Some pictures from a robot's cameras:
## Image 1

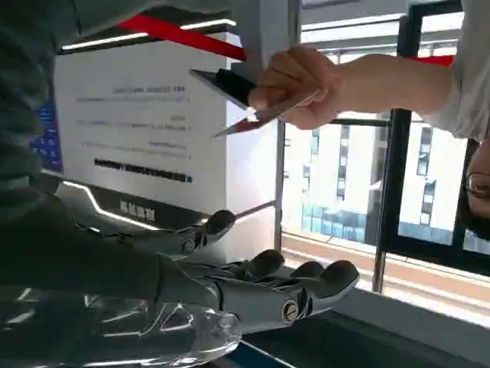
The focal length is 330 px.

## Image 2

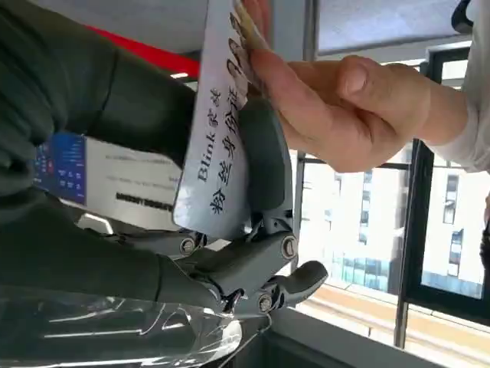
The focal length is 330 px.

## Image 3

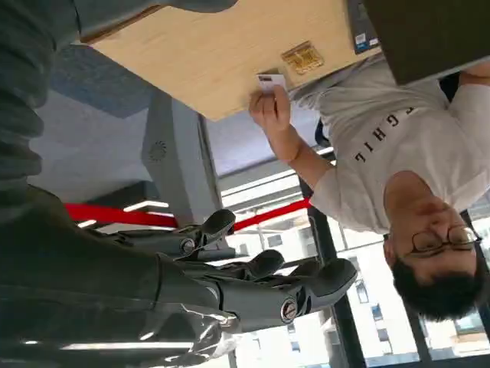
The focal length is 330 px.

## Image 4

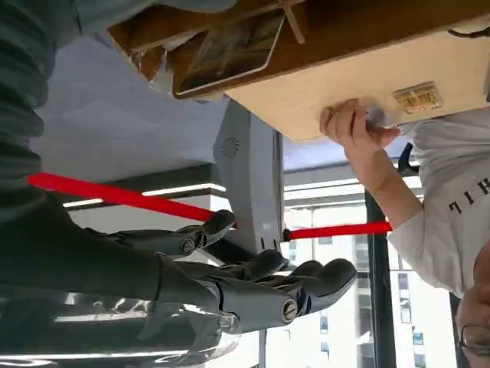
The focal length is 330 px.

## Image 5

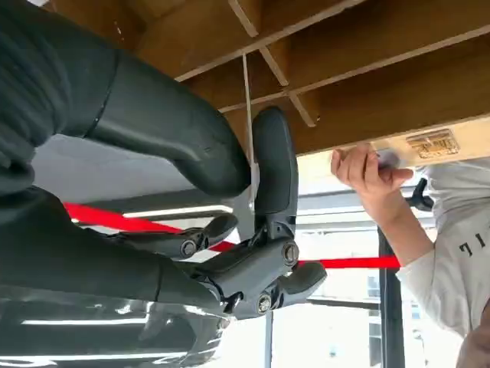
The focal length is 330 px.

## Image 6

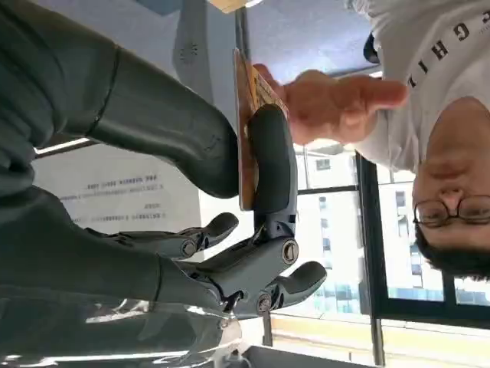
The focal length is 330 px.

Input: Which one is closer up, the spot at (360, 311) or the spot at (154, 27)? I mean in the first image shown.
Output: The spot at (154, 27).
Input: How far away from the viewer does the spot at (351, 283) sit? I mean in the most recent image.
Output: 3.81 m.
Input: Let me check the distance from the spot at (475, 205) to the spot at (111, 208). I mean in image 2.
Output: 4.59 m.
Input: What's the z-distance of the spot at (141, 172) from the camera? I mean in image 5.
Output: 3.33 m.
